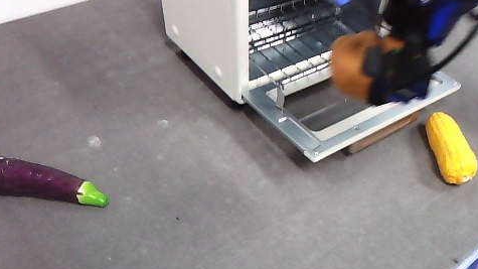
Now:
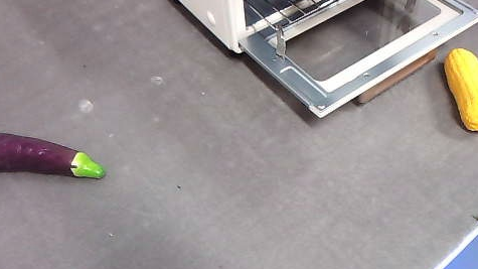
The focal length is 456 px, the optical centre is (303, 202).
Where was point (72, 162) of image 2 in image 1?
[79, 189]
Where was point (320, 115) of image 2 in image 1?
[314, 160]
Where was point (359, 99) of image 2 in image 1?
[349, 149]
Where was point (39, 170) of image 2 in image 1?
[46, 196]
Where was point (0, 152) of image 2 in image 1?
[10, 176]
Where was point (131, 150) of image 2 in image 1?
[134, 183]
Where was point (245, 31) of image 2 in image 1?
[248, 85]
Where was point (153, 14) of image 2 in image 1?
[163, 67]
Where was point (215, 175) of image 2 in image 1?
[213, 210]
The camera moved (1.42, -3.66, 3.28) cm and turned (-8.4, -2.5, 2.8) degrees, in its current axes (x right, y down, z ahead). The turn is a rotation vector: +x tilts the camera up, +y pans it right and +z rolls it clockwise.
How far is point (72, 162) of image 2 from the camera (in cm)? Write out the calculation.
Same point in image 1: (79, 189)
Lens distortion: small
Without the rotation = (79, 189) rotated by (8.4, 2.5, -2.8) degrees = (98, 133)
Shift in y = 133 − 162 = -29 px
Pixels from centre = 133 − 202 = -69 px
Depth = (focal length × move down − pixels from centre × move ahead) / shift = (456 × (-3.66) − (-69) × 3.28) / (-29) = (-1668.96 − (-226.32)) / (-29) = -1442.64 / (-29) = 49.7 cm
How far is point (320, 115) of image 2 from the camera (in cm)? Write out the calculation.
Same point in image 1: (314, 160)
Lens distortion: small
Without the rotation = (314, 160) rotated by (8.4, 2.5, -2.8) degrees = (331, 90)
Shift in y = 90 − 115 = -25 px
Pixels from centre = 90 − 202 = -112 px
Depth = (focal length × move down − pixels from centre × move ahead) / shift = (456 × (-3.66) − (-112) × 3.28) / (-25) = (-1668.96 − (-367.36)) / (-25) = -1301.6 / (-25) = 52.1 cm
